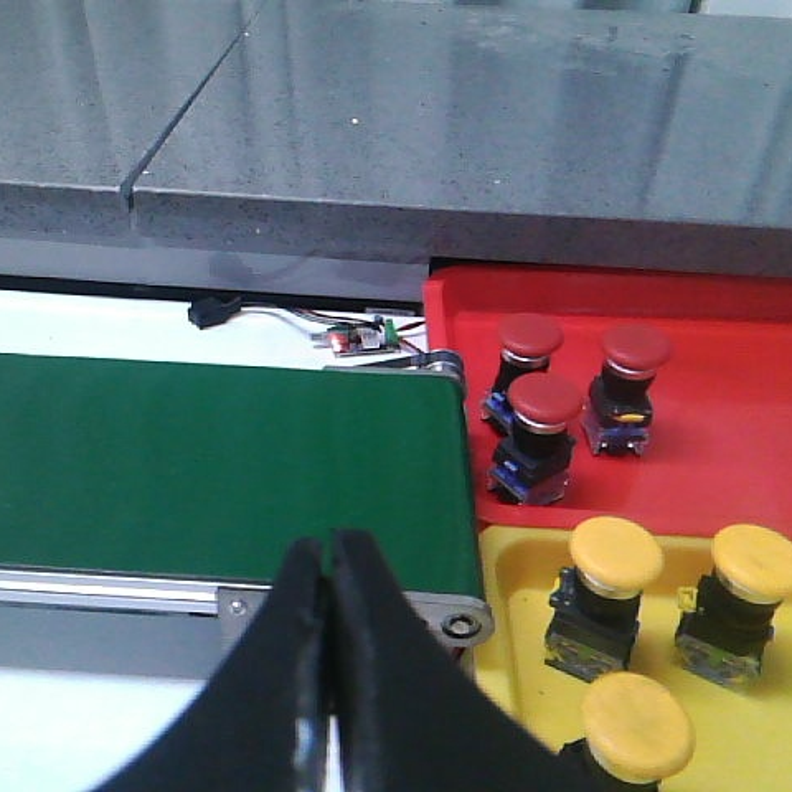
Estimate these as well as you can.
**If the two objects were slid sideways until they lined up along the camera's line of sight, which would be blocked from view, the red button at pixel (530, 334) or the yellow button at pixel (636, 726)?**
The red button.

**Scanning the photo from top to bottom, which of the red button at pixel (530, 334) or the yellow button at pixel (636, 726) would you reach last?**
The yellow button.

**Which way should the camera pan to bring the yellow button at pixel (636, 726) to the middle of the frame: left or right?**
Right.

